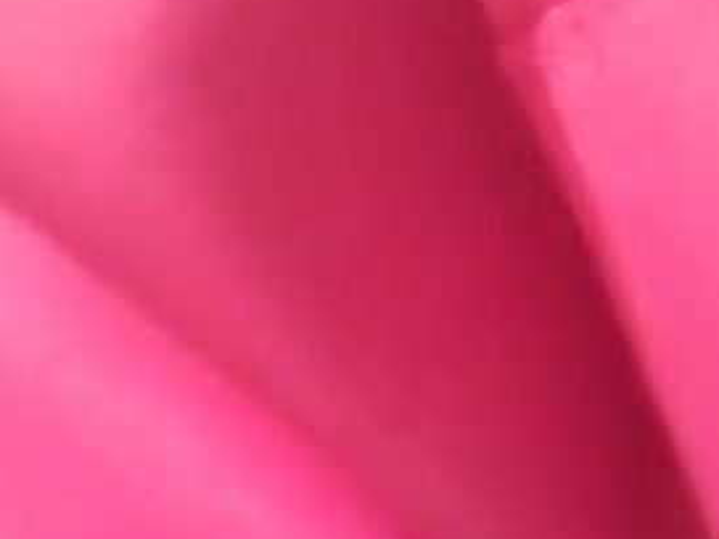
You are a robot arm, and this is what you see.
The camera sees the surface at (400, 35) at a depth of 16.6 centimetres.
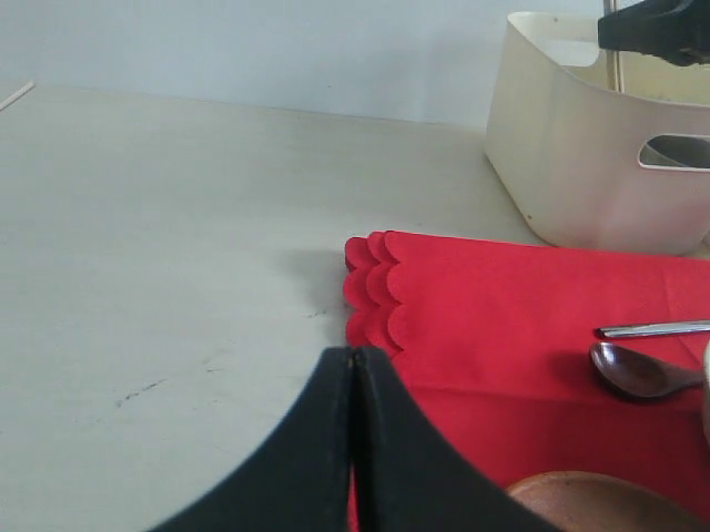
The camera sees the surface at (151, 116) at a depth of 62.1 centimetres.
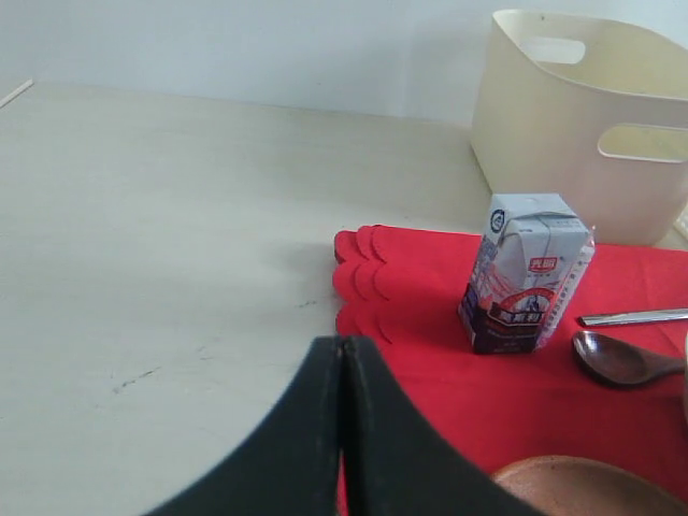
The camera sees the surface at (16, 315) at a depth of 35.7 centimetres.
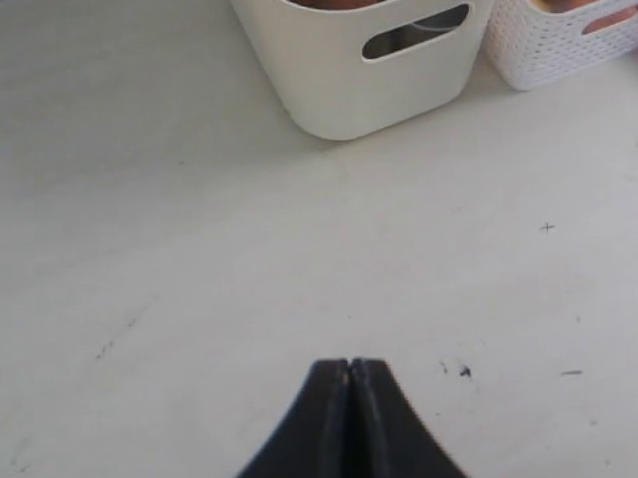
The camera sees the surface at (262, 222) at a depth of 47.6 centimetres.
